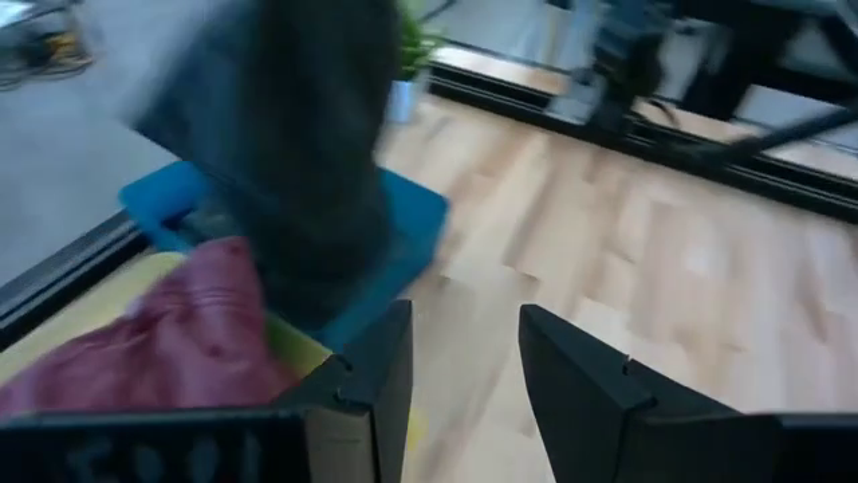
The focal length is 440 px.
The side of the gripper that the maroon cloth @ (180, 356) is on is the left.
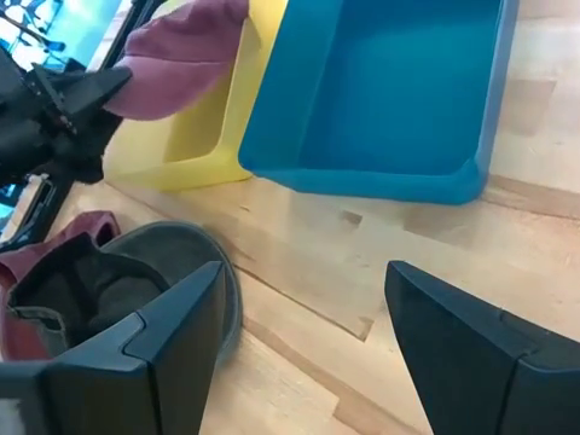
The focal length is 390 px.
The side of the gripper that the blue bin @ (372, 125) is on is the right.
